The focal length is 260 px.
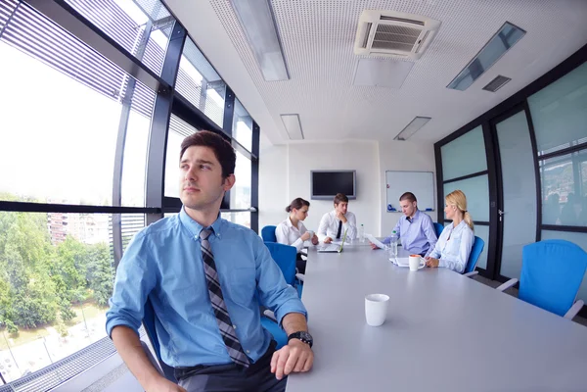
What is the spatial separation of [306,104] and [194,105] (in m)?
2.02

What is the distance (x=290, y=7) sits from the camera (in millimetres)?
2258

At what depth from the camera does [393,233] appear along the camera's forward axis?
3658mm

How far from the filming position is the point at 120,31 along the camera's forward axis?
1979mm

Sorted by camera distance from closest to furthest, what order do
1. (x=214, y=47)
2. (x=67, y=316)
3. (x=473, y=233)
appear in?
(x=67, y=316), (x=473, y=233), (x=214, y=47)

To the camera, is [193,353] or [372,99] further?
[372,99]

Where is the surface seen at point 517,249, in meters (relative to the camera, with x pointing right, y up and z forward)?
(3.45, -0.82, 4.06)

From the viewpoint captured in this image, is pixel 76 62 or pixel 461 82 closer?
pixel 76 62

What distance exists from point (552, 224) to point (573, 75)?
5.93 ft

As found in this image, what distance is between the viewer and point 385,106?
14.2ft

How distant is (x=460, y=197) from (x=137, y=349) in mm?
2671

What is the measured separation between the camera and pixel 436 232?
150 inches

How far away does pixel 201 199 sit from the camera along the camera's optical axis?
108cm

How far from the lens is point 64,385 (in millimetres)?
1576

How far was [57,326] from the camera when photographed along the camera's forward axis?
158 centimetres

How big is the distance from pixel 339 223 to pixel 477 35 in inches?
113

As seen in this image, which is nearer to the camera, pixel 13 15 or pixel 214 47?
pixel 13 15

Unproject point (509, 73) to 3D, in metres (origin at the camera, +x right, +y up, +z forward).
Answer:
(2.75, 1.55, 3.36)

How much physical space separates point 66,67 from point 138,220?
3.88 ft

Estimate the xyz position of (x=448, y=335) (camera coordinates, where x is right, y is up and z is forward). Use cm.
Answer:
(57, -51, 96)

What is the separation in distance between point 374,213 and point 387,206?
364 millimetres

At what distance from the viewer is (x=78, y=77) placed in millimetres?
1701

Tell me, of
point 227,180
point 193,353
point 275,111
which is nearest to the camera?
point 193,353
